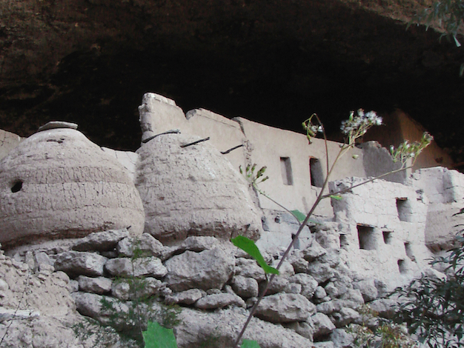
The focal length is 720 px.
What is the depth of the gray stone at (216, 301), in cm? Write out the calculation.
Endpoints: (194, 305), (244, 300)
True size ≈ 38.1 cm
Size in pixels = √((244 - 194)² + (305 - 300)²) = 50 px
Depth = focal length · true size / size in pixels = 720 · 38.1 / 50 = 548.6 cm
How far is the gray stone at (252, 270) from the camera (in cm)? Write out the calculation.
Endpoints: (235, 264), (265, 274)
True size ≈ 26.3 cm
Size in pixels = √((265 - 235)² + (274 - 264)²) = 32 px
Depth = focal length · true size / size in pixels = 720 · 26.3 / 32 = 591.8 cm
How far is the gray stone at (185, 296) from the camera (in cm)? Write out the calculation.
Endpoints: (166, 303), (206, 293)
True size ≈ 31.1 cm
Size in pixels = √((206 - 166)² + (303 - 293)²) = 41 px
Depth = focal length · true size / size in pixels = 720 · 31.1 / 41 = 546.1 cm
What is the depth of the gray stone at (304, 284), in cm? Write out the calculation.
Endpoints: (292, 276), (312, 296)
True size ≈ 25.6 cm
Size in pixels = √((312 - 292)² + (296 - 276)²) = 28 px
Depth = focal length · true size / size in pixels = 720 · 25.6 / 28 = 658.3 cm
